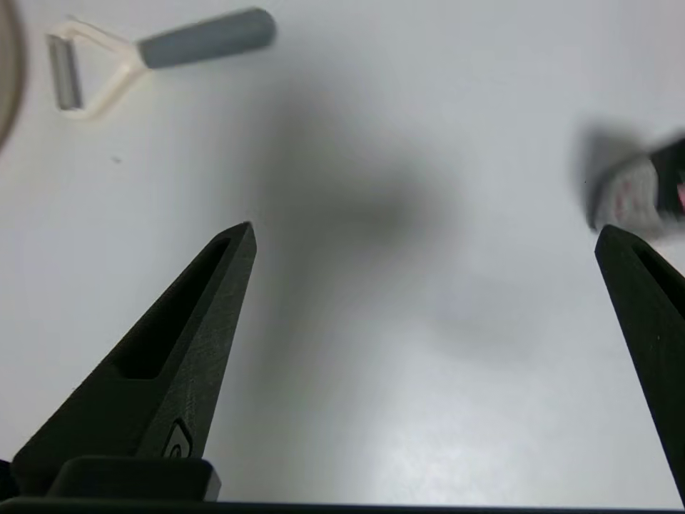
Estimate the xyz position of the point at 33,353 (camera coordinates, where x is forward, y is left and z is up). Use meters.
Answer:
(0.309, 0.194, -0.061)

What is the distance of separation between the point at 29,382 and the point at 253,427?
0.470 ft

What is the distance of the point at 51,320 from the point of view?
1.022 feet

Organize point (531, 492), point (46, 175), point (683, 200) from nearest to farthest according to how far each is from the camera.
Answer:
point (683, 200), point (531, 492), point (46, 175)

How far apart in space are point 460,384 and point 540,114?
192mm

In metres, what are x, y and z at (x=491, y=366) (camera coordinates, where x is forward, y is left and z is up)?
(0.294, -0.097, -0.071)

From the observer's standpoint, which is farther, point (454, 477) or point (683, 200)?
point (454, 477)

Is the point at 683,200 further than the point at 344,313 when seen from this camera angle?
No

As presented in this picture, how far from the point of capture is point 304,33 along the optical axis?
327mm

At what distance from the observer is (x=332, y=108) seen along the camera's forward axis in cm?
31.9

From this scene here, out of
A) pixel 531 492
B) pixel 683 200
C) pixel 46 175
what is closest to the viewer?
pixel 683 200

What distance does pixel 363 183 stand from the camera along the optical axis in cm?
31.2

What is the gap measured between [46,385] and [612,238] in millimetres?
330

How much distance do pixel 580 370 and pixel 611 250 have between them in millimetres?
207

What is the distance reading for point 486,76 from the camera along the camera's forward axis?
1.039 feet

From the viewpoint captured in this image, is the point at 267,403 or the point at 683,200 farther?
the point at 267,403

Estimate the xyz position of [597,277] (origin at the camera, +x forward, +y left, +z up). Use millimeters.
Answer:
(296, -171, -14)

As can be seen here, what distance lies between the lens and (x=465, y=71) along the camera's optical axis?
31.8 centimetres

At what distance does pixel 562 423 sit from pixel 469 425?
6.1 centimetres

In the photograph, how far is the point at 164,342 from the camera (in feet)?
0.31

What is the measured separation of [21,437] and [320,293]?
8.01 inches

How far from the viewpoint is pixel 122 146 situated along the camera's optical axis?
32.3 centimetres

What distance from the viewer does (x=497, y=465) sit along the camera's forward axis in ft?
0.94
